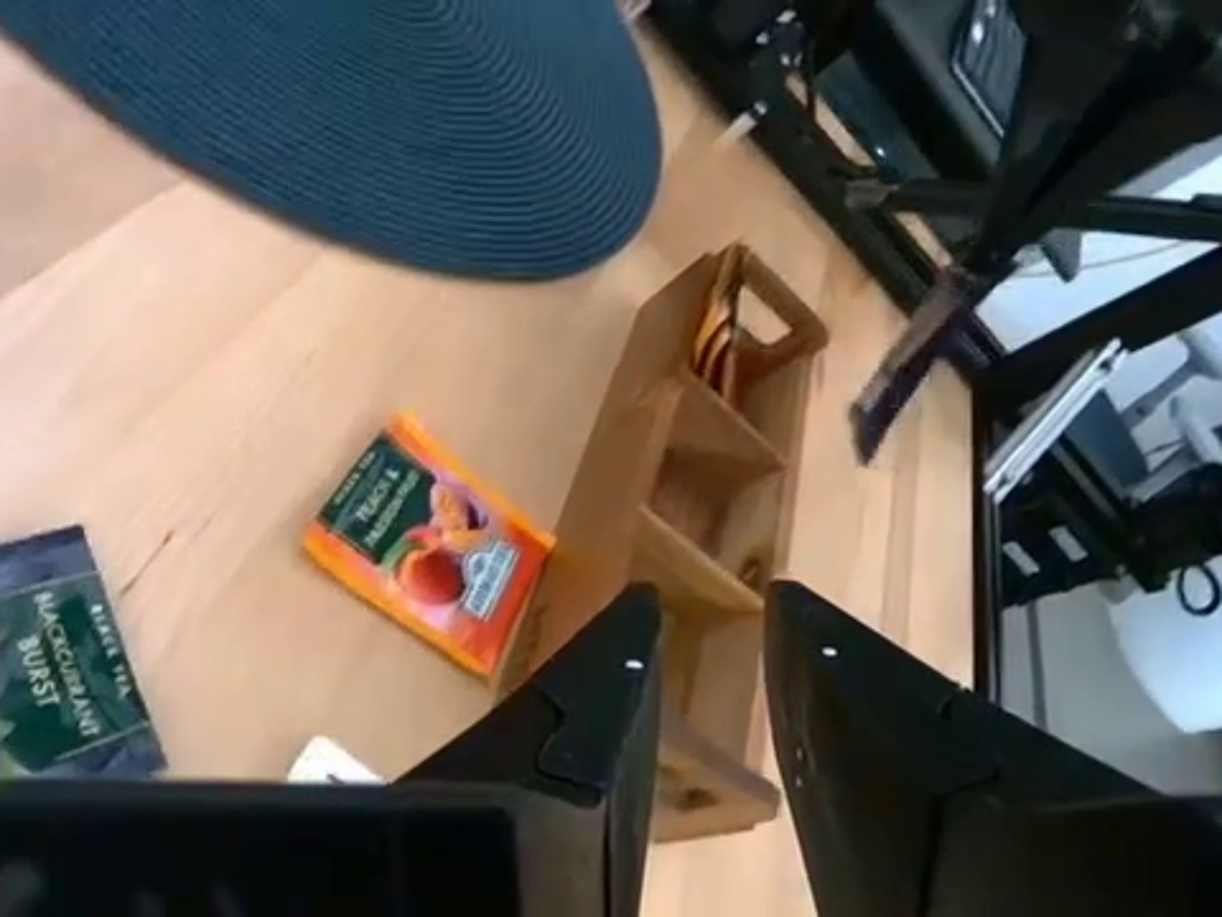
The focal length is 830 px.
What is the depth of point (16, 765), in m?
0.183
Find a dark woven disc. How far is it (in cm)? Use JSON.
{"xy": [428, 126], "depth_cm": 36.0}
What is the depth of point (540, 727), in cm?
6.4
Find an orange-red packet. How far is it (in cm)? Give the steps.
Pixel: (418, 536)
Edge pixels: (348, 476), (521, 614)
Size in the image = √((521 − 348)² + (614 − 476)²) = 221 px
Actual size ≈ 7.5 cm
Depth = focal length × actual size ÷ size in the image = 830 × 7.5 ÷ 221 = 28.2 cm
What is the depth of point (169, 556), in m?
0.224
